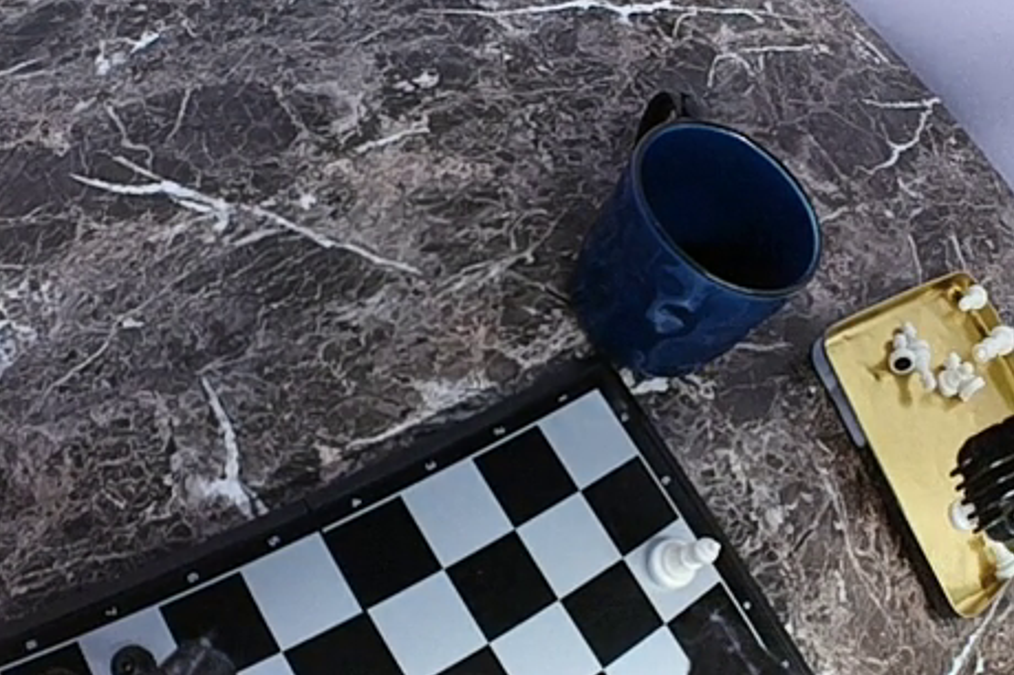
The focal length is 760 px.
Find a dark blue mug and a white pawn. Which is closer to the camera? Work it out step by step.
Dark blue mug: pixel (728, 212), depth: about 33.8 cm
White pawn: pixel (675, 559), depth: about 26.2 cm
Compare the depths: 26.2 < 33.8
Closer to the camera: white pawn
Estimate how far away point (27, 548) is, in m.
0.239
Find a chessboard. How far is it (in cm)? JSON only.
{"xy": [450, 627], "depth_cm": 24.6}
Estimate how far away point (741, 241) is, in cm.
33.9
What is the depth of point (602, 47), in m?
0.463
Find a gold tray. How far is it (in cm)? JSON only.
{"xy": [915, 429], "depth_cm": 35.5}
